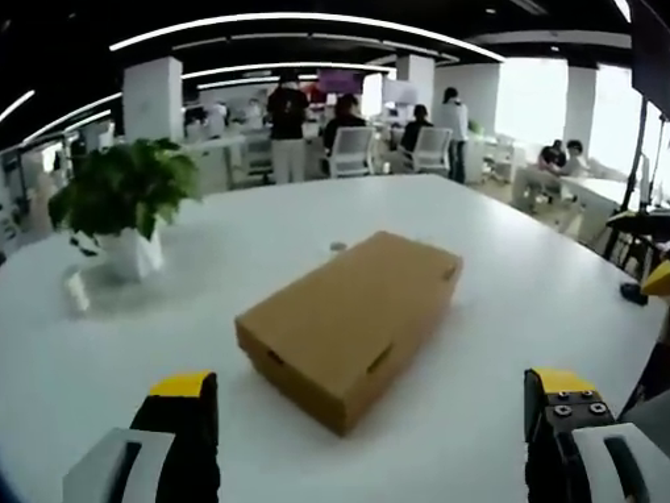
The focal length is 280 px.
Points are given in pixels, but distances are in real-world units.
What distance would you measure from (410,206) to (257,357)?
70.3cm

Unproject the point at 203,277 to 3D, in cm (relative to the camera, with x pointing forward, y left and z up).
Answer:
(53.1, 27.4, -5.2)

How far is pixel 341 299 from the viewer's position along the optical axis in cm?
32.3

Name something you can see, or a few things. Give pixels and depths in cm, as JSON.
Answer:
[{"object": "closed box", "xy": [348, 327], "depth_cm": 28.2}, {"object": "table", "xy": [508, 292], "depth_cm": 44.6}]

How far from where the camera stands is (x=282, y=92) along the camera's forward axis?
245.0cm

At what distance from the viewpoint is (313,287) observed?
34.4cm

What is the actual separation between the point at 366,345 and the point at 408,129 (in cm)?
331.0

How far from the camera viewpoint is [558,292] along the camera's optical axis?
42.7 centimetres

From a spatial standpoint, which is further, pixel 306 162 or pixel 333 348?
pixel 306 162

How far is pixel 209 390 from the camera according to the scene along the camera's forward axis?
0.095m

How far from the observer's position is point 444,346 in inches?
14.02

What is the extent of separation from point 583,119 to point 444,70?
3.833 m

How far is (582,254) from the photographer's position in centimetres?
54.9

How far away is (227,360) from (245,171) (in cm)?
309.7

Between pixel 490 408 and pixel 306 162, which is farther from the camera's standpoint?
pixel 306 162

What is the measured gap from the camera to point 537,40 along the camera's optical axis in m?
2.704

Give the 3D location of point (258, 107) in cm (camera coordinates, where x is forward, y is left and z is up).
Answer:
(584.9, 191.2, 338.3)

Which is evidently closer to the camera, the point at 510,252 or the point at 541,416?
the point at 541,416
